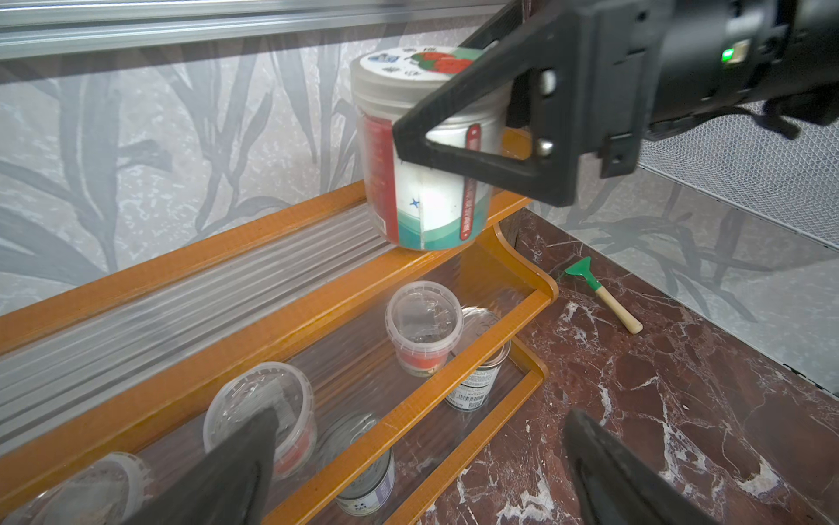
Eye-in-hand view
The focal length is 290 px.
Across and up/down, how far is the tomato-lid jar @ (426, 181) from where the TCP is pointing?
5 millimetres right, then 52 millimetres up
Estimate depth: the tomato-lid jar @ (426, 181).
159 millimetres
